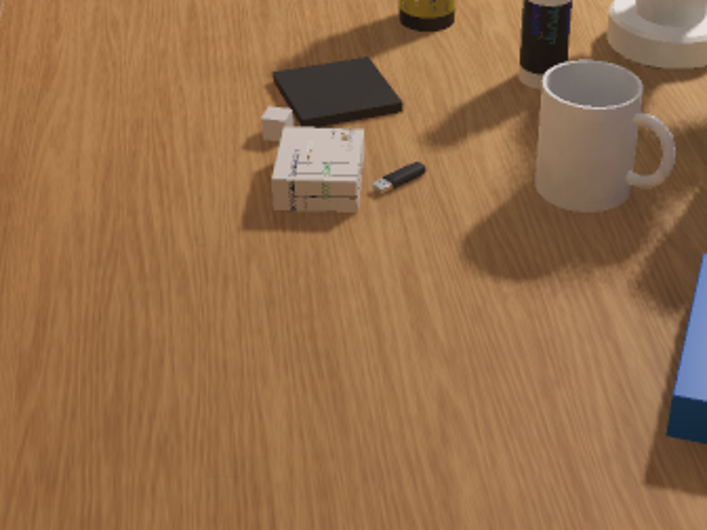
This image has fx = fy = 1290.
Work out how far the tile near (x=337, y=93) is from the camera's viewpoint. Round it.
116 centimeters
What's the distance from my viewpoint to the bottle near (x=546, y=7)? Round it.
113 centimeters
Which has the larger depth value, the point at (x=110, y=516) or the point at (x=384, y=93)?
the point at (x=384, y=93)
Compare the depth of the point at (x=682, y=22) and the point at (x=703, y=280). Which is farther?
the point at (x=682, y=22)
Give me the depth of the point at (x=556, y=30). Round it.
115 centimeters
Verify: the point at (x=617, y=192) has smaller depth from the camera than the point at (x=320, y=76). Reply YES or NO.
YES
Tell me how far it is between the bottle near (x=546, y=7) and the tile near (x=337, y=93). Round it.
20 centimeters
